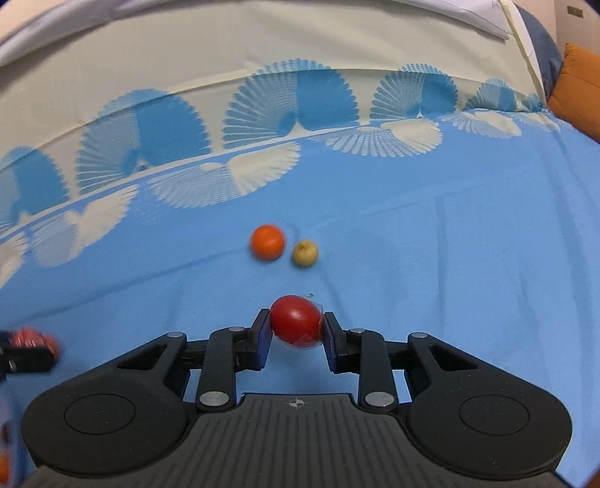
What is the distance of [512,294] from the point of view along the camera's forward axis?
20.7cm

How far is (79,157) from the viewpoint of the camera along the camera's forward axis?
0.388m

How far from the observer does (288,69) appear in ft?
1.453

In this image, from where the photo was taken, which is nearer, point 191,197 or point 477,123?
point 191,197

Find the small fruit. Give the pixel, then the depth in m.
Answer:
(305, 253), 0.265 m

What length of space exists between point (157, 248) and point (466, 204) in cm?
39.8

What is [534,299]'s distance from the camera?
0.637 ft

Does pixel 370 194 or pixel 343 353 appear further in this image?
pixel 370 194

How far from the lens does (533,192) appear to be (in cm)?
31.1

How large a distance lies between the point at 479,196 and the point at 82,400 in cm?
41.9

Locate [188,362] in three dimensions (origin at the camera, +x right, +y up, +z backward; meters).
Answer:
(-0.038, -0.038, -0.086)

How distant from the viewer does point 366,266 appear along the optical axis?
26.2cm

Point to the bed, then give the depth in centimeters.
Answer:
(450, 244), 26.6 centimeters

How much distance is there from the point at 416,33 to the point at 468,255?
1.783 ft

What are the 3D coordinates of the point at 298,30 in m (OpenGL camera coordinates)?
(0.000, 0.416, -0.406)

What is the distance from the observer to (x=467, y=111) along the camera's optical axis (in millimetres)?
564

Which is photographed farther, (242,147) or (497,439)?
(242,147)

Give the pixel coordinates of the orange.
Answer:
(267, 241)

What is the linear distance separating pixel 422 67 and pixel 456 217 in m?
0.436

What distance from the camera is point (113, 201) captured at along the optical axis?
426mm
